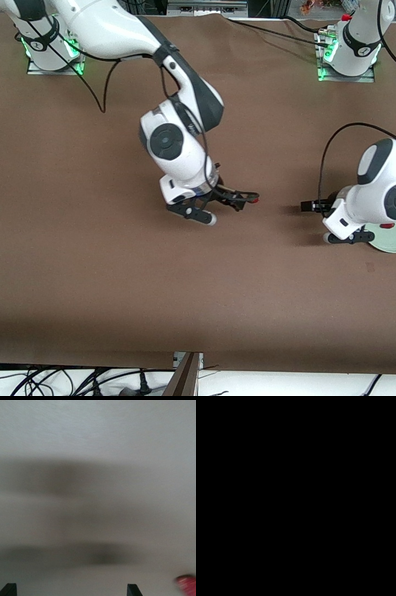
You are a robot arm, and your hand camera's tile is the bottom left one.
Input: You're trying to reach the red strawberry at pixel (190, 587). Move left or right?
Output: Right
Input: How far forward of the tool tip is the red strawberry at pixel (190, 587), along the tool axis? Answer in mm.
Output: 74 mm
